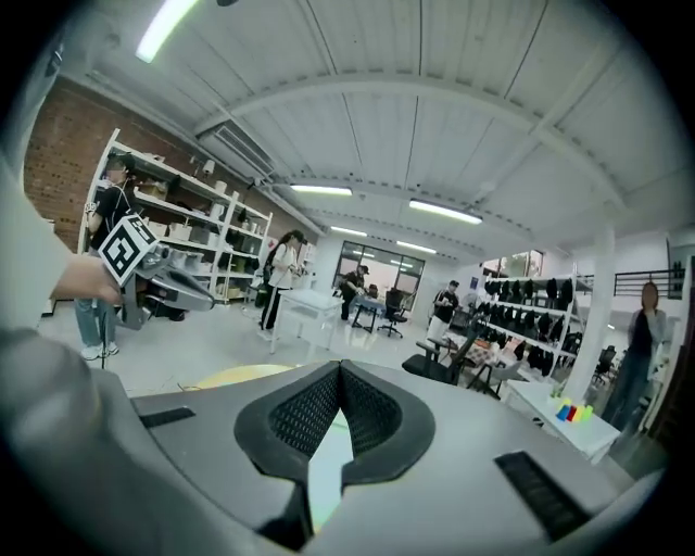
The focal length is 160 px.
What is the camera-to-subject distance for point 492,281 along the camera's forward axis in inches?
98.24

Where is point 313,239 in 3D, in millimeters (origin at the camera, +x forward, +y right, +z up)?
(5601, -1115, 1418)

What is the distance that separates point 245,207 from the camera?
2.50m

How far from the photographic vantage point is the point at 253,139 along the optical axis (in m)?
1.89

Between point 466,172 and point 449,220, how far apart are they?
63.61 inches

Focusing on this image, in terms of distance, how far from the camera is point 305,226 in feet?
17.38

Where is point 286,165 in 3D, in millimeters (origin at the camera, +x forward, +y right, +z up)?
(2727, -1147, 2225)

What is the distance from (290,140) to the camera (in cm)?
201.4

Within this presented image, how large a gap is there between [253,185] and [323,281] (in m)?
3.65

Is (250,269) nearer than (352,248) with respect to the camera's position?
Yes

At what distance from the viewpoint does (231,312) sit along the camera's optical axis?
98.76 inches

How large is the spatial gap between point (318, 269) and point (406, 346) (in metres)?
3.71

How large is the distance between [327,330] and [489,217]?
3612 mm

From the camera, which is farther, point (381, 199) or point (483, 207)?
point (381, 199)

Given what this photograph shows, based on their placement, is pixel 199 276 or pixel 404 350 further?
pixel 404 350

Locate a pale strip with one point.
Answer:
(327, 462)

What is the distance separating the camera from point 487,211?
2219 mm

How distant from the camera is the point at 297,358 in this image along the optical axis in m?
1.89
